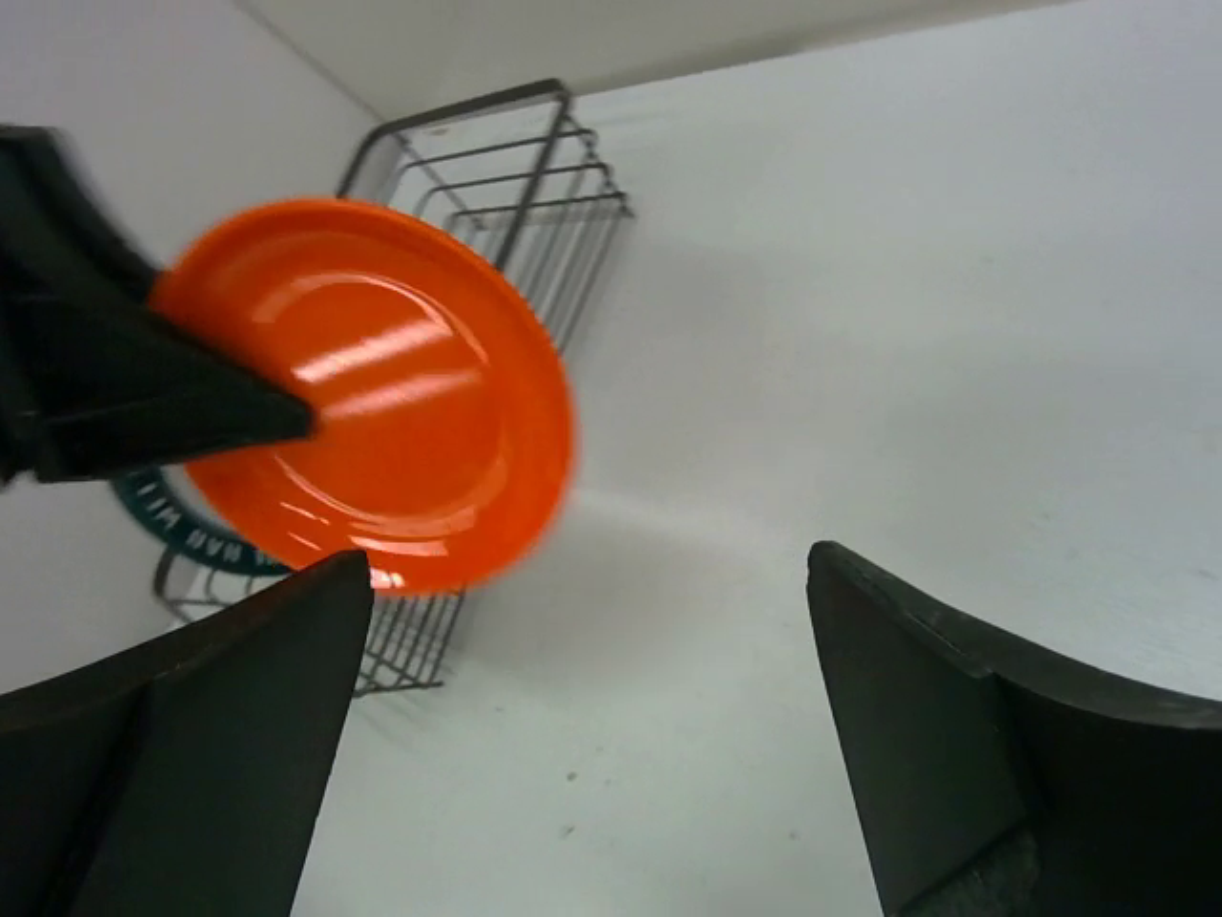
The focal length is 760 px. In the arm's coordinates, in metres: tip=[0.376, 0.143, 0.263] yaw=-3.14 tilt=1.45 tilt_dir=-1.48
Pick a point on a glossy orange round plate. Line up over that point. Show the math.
Glossy orange round plate: at (434, 463)
Where the gripper would land: (922, 748)
Offset right in the image ≈ -0.101 m
Offset up in the image ≈ 0.080 m
Image right, in the arm's axes = (cos(yaw), sin(yaw)) = (cos(-3.14), sin(-3.14)) = (-1.000, -0.002)
Image up, in the arm's axes = (-sin(yaw), cos(yaw)) = (0.002, -1.000)
Move = offset right × image right + offset up × image up = -0.101 × (-1.000, -0.002) + 0.080 × (0.002, -1.000) = (0.101, -0.080) m
Goal = tip + move = (0.376, 0.143) + (0.101, -0.080) = (0.477, 0.063) m
Length of the move = √(0.101² + (-0.080)²) = 0.129 m
Lined up before the move (within 0.02 m)? 0.129 ≥ 0.02, so no
